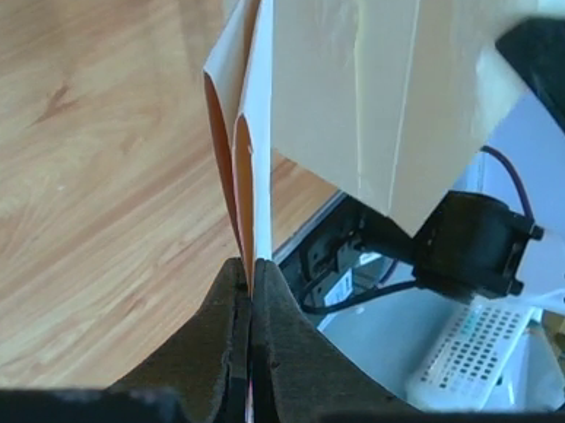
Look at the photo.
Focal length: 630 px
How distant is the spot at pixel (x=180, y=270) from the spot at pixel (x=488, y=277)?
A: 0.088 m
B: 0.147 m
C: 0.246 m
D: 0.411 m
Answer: C
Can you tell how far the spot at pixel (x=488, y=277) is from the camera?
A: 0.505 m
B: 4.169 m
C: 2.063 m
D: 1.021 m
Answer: A
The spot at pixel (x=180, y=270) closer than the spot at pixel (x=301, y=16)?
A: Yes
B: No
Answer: B
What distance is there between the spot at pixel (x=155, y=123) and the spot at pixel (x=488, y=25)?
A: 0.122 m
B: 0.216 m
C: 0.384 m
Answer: B
